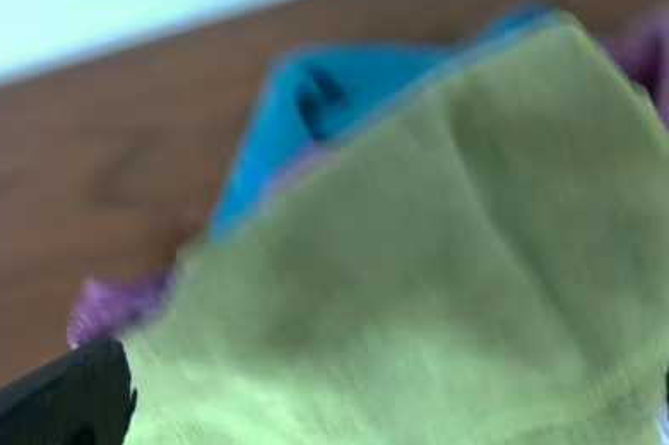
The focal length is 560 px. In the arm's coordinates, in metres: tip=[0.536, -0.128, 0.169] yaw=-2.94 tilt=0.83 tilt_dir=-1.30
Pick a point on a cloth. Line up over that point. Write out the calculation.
Cloth: at (413, 338)
Where the gripper would land: (409, 395)
Offset right in the image ≈ 0.001 m
Offset up in the image ≈ 0.016 m
Image right, in the arm's axes = (cos(yaw), sin(yaw)) = (cos(-2.94), sin(-2.94)) = (-0.980, -0.200)
Image up, in the arm's axes = (-sin(yaw), cos(yaw)) = (0.200, -0.980)
Move = offset right × image right + offset up × image up = 0.001 × (-0.980, -0.200) + 0.016 × (0.200, -0.980) = (0.002, -0.016) m
Target = tip + move = (0.536, -0.128) + (0.002, -0.016) = (0.538, -0.144) m
Length of the move = √(0.002² + (-0.016)²) = 0.016 m
Already lined up (within 0.02 m)? 0.016 < 0.02, so yes
